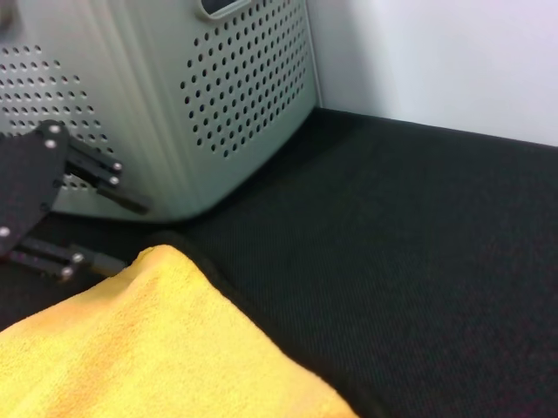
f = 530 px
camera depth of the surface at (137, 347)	28.4 cm
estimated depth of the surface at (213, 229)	37.7 cm
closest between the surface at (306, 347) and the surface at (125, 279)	the surface at (306, 347)
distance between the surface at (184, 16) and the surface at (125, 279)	16.9 cm
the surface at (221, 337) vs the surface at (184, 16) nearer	the surface at (221, 337)
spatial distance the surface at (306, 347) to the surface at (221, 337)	4.7 cm
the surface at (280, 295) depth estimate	30.4 cm
